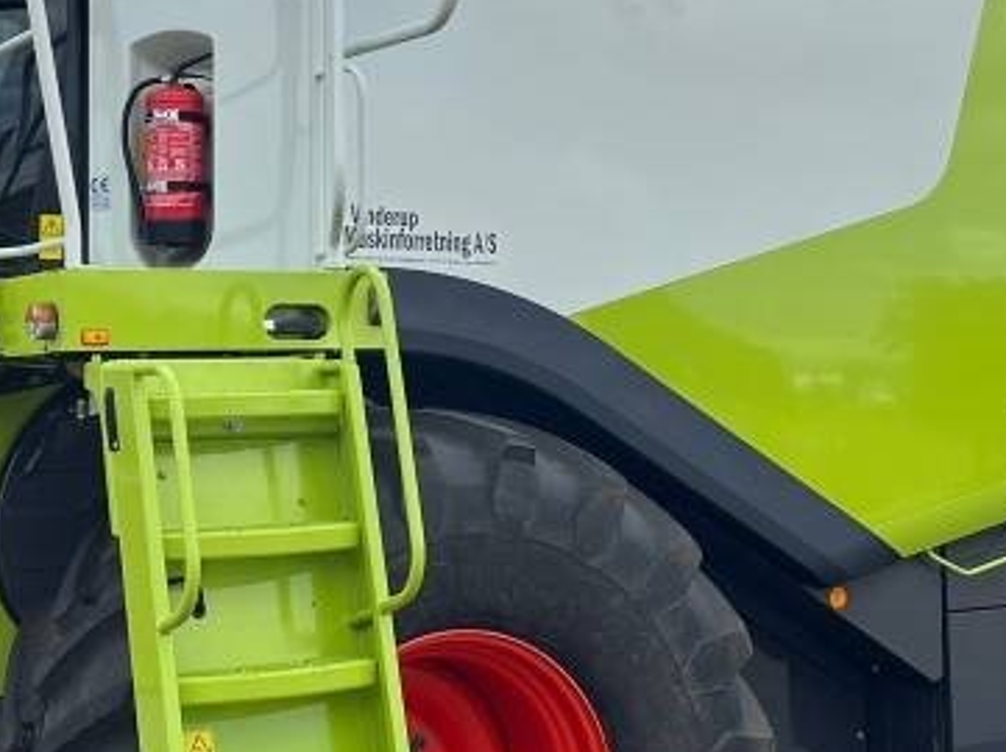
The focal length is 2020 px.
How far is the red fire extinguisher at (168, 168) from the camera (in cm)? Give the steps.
Opposite edges: (171, 76), (171, 260)
Actual span ~ 35.0 cm
Apparent span = 260 - 76 = 184 px
Distance = focal length * actual span / apparent span = 2020 * 35.0 / 184 = 384.2 cm
